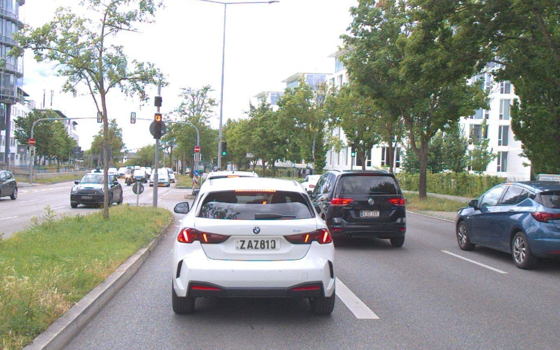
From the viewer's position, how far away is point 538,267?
10.7 meters

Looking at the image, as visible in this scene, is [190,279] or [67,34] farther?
[67,34]

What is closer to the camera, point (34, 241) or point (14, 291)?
point (14, 291)

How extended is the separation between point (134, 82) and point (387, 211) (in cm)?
711

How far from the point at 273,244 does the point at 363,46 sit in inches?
1046

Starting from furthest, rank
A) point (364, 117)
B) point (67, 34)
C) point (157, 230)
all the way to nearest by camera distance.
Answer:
point (364, 117)
point (67, 34)
point (157, 230)

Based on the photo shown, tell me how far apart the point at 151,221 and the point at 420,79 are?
955cm

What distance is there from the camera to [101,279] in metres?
8.06

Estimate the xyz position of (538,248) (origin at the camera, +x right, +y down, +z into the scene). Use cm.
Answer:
(425, 115, 1074)

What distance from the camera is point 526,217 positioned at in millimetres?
11197

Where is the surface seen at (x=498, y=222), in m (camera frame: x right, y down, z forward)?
(4.05, 0.84, 12.06)

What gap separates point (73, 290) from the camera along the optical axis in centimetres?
730

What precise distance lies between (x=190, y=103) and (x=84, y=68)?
65085mm

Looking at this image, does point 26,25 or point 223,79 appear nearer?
point 26,25

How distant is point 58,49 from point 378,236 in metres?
8.89

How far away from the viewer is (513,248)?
1166 centimetres

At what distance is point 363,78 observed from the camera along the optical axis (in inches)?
1286

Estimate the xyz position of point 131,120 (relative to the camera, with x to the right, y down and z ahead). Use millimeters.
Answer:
(-13494, -4706, 57472)

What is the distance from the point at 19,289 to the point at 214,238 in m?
1.97

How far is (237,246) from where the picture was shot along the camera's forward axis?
6.55m

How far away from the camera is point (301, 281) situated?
21.5 feet

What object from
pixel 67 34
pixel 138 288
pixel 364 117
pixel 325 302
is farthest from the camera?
pixel 364 117

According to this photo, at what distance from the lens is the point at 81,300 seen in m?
6.98
